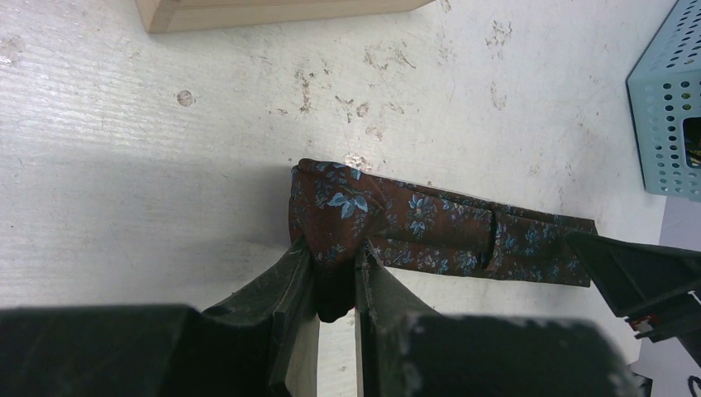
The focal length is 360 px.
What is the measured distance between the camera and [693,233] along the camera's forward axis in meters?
0.593

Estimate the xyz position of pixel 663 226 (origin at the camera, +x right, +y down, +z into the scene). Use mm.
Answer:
(555, 41, 623)

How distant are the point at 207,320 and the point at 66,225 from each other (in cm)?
14.0

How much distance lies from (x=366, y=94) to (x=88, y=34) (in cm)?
13.8

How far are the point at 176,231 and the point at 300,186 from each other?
6.9cm

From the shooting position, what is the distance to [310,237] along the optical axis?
12.7 centimetres

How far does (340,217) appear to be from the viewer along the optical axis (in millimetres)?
121

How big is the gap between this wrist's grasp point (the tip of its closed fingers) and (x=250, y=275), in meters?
0.064

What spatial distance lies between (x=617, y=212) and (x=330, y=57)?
1.536 ft

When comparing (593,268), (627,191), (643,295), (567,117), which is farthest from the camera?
(627,191)

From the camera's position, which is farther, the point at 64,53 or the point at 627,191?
the point at 627,191

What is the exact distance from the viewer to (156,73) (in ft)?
0.502

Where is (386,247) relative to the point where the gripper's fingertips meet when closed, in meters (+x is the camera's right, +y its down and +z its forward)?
(0.030, 0.012, 0.082)

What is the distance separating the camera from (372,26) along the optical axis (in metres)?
0.214

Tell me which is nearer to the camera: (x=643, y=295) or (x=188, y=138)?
(x=188, y=138)

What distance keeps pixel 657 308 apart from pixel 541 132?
0.562ft

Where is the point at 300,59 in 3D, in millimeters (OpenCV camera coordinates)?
(-26, -77, 190)

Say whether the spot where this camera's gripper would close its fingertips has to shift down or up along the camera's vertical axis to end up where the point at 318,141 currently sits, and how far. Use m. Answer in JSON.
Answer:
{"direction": "up", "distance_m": 0.051}

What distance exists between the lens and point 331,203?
123mm

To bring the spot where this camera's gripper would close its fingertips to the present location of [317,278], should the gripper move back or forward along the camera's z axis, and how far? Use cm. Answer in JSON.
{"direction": "back", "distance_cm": 2.8}

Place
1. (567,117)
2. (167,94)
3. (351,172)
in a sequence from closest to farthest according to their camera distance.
(351,172) < (167,94) < (567,117)

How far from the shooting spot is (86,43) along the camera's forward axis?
0.454ft

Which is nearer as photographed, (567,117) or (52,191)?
(52,191)

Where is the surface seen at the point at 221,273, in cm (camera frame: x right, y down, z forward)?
(-6.4, 3.5, 17.9)

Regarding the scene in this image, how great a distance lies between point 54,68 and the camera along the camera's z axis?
134 millimetres

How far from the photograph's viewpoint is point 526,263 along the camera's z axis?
1.074 ft

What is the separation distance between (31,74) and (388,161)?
0.177 meters
